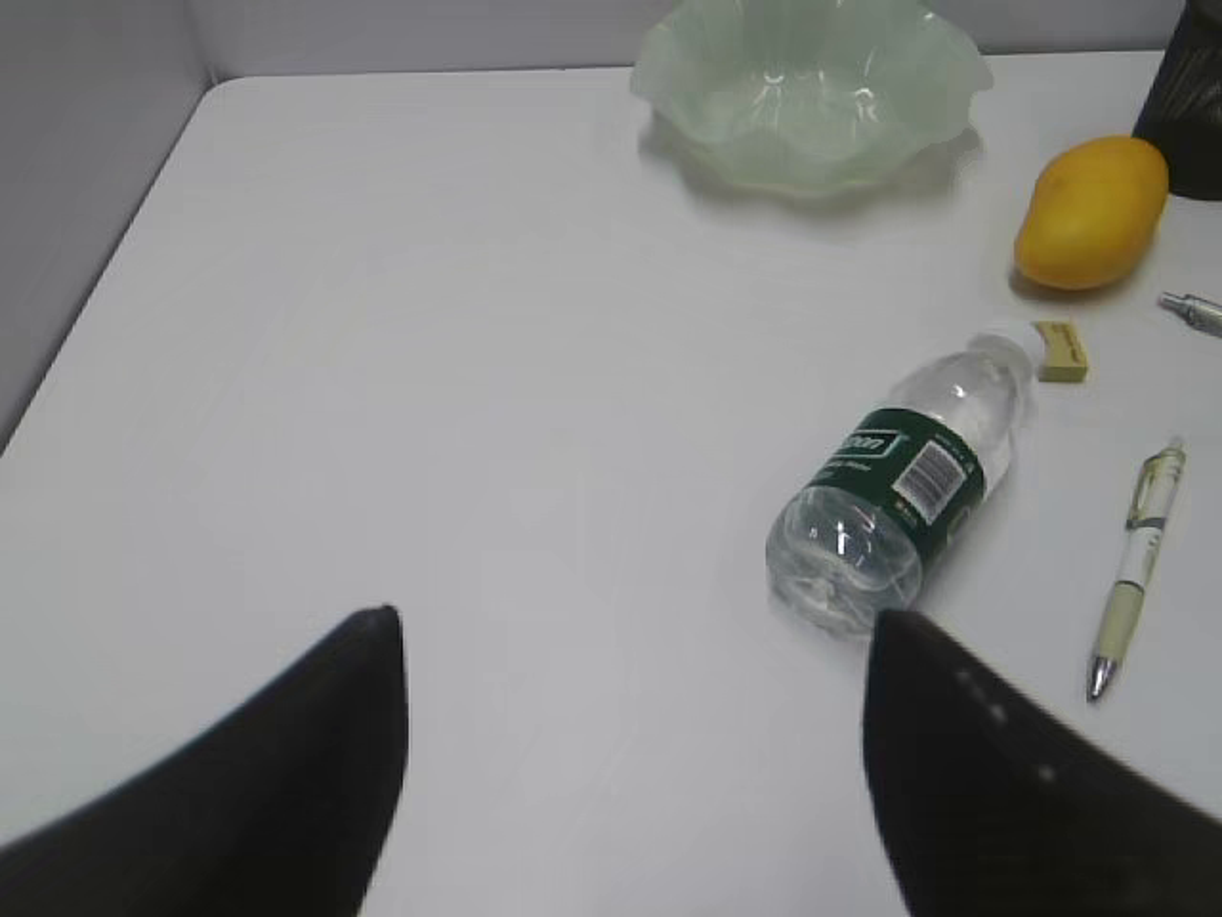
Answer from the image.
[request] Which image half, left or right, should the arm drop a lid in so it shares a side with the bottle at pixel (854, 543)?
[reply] right
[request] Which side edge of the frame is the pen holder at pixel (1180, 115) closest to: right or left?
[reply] right
